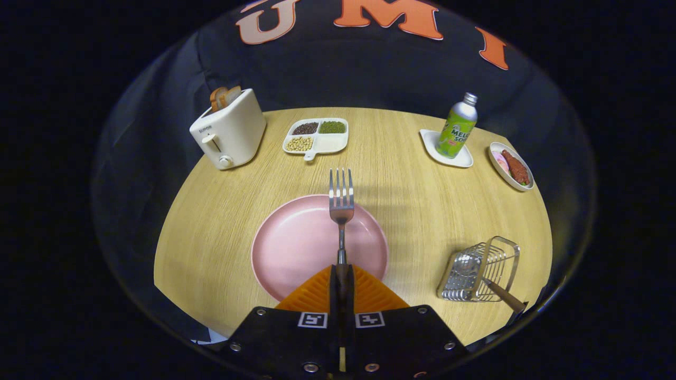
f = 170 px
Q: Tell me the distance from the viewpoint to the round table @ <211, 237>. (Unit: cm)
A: Looking through the camera, the round table @ <211, 237> is about 27.5 cm away.
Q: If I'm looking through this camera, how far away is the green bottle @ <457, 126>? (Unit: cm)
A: Measured from the camera, the green bottle @ <457, 126> is 27.6 cm away.
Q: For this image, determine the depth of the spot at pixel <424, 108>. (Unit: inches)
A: The spot at pixel <424, 108> appears at a camera distance of 20.6 in.
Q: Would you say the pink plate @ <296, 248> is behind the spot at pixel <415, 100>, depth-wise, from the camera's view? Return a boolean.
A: False
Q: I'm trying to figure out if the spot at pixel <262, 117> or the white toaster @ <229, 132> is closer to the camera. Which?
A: When the spot at pixel <262, 117> and the white toaster @ <229, 132> are compared by distance to the camera, the closer is the white toaster @ <229, 132>.
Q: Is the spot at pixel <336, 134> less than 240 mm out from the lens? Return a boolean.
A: False
